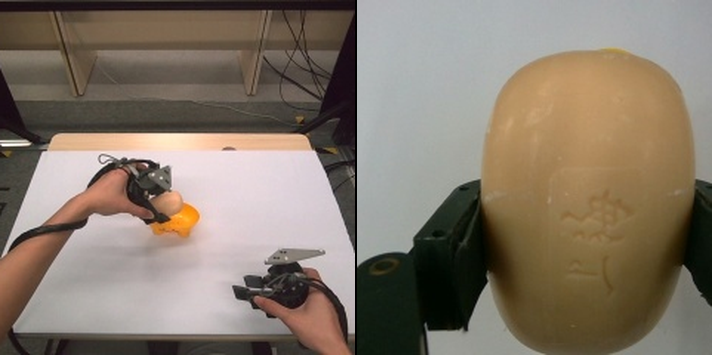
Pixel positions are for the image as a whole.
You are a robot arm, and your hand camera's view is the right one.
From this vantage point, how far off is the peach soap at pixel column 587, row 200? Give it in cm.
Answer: Approx. 7.2 centimeters
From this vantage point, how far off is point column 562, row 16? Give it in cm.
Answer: Approx. 22.5 centimeters
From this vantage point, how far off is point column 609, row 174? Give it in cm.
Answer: Approx. 7.1 centimeters
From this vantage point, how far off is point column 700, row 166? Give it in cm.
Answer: Approx. 18.2 centimeters
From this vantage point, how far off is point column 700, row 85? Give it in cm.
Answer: Approx. 19.2 centimeters
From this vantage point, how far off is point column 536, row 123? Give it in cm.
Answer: Approx. 7.4 centimeters
